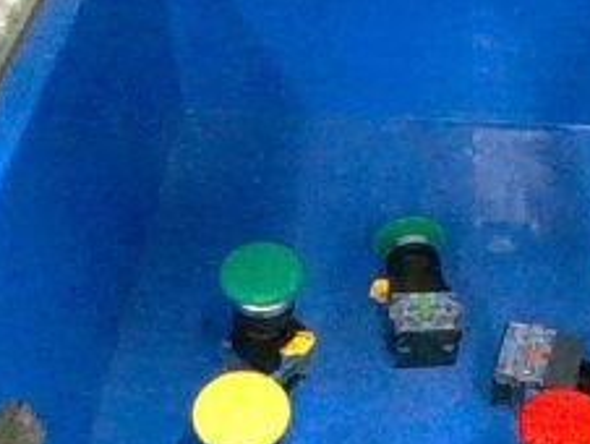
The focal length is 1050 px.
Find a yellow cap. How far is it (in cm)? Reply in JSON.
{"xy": [244, 411], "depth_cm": 43.3}
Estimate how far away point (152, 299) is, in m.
0.558
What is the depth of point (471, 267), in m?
0.587
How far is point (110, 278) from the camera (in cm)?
52.5
